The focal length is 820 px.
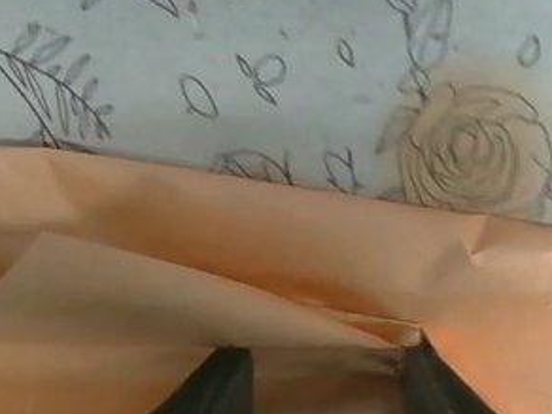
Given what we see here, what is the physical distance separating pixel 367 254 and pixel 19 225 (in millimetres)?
66

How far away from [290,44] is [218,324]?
49 mm

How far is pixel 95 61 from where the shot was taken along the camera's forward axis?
14.9 centimetres

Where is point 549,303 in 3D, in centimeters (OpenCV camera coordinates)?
(4.7, 1.7, 13.6)

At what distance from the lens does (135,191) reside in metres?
0.151

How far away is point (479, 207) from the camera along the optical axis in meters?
0.138

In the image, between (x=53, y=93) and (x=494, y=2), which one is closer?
(x=494, y=2)

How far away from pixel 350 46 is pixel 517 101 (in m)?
0.029

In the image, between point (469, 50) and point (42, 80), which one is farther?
point (42, 80)

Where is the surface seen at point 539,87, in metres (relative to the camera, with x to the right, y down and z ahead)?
(0.043, -0.019, 0.130)

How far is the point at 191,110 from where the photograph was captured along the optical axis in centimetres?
14.7

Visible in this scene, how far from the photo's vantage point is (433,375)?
0.125 m

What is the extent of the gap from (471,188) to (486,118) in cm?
1.2

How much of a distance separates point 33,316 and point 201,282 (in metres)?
0.033

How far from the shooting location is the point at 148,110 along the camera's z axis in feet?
0.489

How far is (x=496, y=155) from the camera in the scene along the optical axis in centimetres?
13.5

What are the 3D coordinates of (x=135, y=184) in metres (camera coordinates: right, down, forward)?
(-0.025, -0.004, 0.151)

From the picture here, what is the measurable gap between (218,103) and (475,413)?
0.070 metres

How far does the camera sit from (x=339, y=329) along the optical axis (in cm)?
14.1

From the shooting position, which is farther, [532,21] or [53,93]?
[53,93]

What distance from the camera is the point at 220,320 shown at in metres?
0.143
